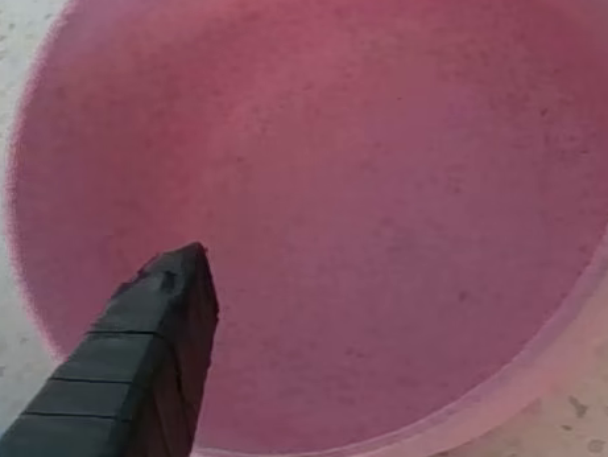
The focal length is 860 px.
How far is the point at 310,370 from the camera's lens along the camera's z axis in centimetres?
18.9

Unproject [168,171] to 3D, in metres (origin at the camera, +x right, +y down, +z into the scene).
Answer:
(-0.031, -0.013, 0.212)

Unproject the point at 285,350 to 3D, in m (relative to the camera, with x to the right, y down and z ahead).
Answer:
(-0.004, 0.027, 0.193)

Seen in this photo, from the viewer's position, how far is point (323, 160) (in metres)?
0.21

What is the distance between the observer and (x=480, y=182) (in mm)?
189

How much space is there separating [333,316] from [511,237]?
0.04m

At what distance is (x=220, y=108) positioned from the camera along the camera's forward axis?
0.711 ft

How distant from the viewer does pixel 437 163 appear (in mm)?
195

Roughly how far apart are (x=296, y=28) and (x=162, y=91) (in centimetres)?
3.5

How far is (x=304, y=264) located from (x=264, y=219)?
0.052 ft

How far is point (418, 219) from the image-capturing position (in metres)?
0.19

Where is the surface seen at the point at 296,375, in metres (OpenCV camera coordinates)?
(-0.001, 0.033, 0.189)

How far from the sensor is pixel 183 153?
214mm

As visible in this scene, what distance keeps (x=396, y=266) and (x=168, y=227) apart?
56mm

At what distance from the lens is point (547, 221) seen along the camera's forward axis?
0.589 ft

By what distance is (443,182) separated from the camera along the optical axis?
0.19m

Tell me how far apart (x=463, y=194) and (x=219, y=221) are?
2.33 inches
